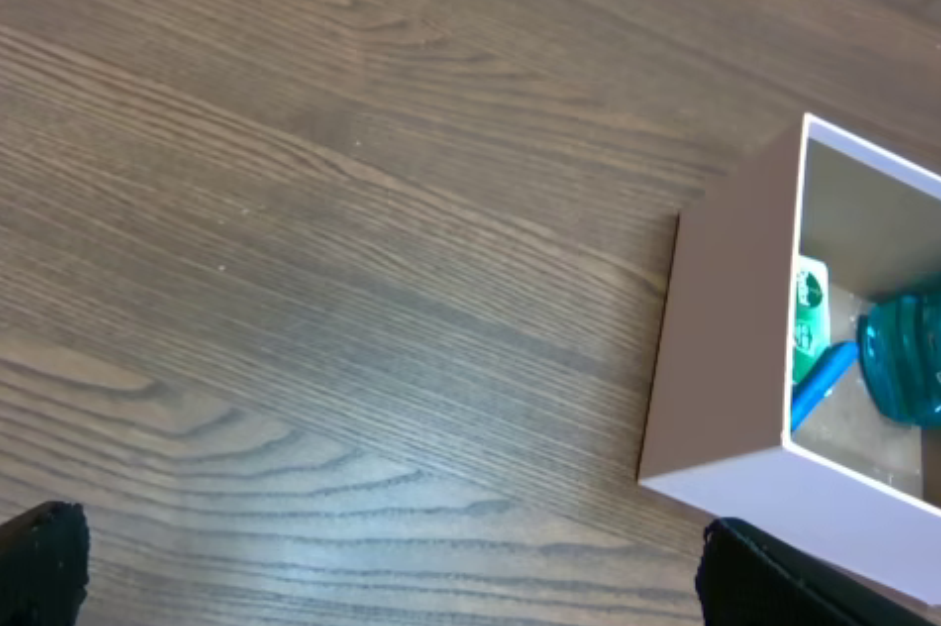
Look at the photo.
sideways move needed to align with the mouthwash bottle? No need to be exact.
About 32 centimetres right, I think.
Could you estimate how far the green packet is from the fingertips of the gripper? No need to be exact.
It measures 40 centimetres.
How far in the gripper's pointing direction does the mouthwash bottle lie beyond the fingertips? No need to be exact.
Still 26 centimetres.
